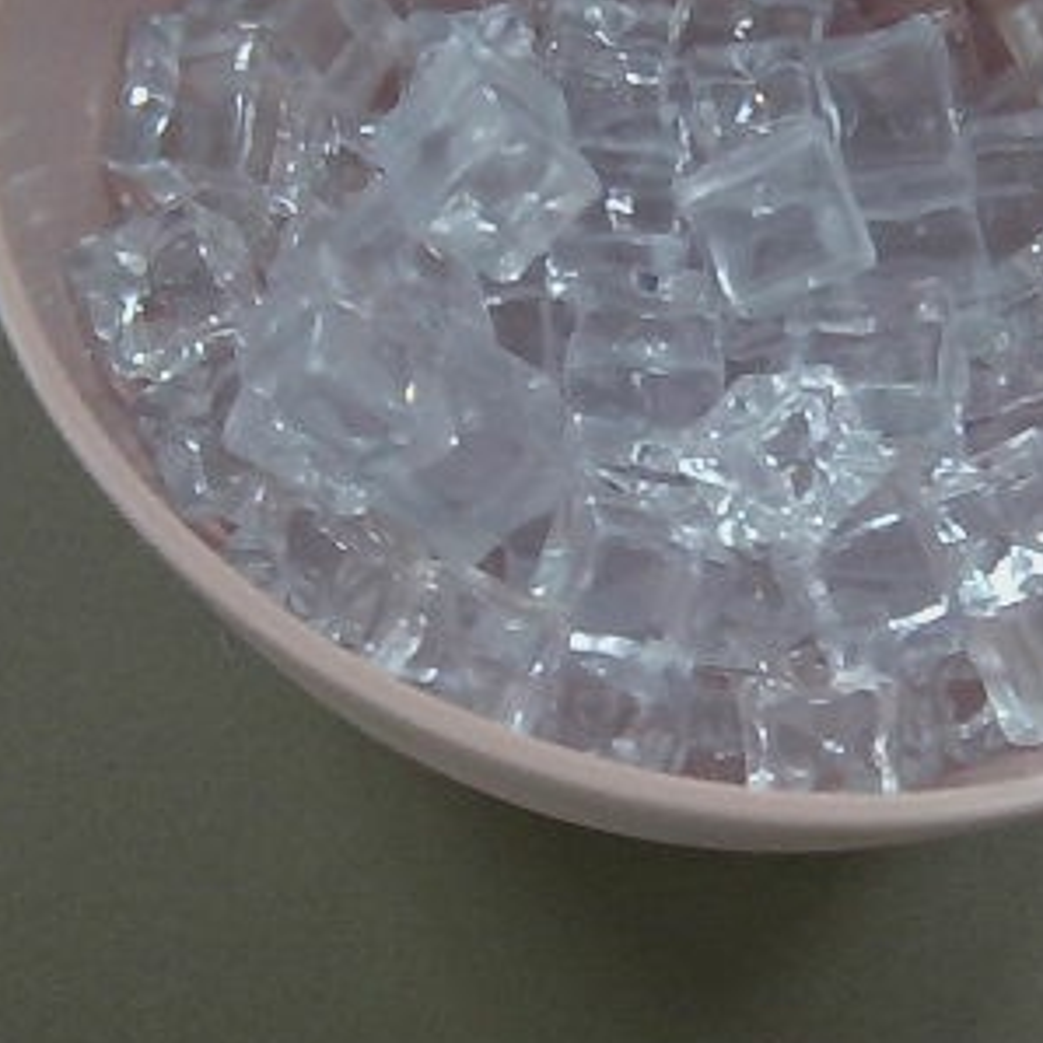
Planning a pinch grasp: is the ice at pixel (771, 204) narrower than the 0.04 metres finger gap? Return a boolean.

True

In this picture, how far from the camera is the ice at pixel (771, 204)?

0.239 metres

